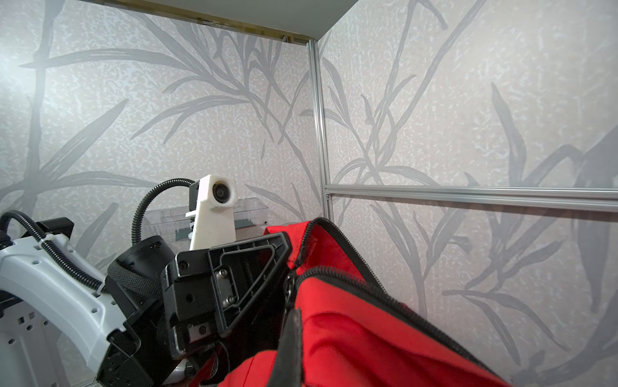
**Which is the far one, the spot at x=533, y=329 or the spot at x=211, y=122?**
Farther: the spot at x=211, y=122

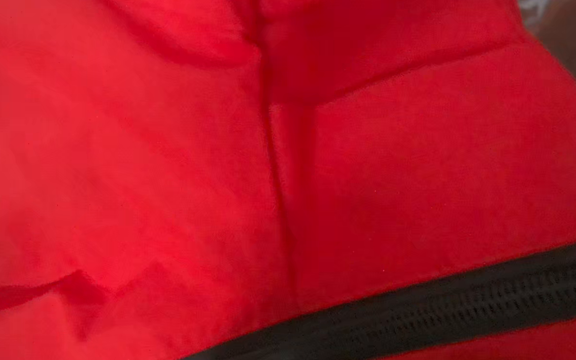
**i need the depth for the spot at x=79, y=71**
Somewhere near 12 cm.

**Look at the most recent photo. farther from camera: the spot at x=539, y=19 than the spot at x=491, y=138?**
Yep.

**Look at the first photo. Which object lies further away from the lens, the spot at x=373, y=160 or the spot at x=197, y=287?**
Farther: the spot at x=373, y=160

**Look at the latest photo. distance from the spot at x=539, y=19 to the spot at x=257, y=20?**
approx 10 cm

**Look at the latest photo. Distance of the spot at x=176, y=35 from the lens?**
Close to 11 cm.

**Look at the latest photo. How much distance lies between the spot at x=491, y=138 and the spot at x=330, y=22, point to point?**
My estimate is 6 cm.

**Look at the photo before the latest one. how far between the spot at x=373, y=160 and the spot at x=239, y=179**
46 cm or so.

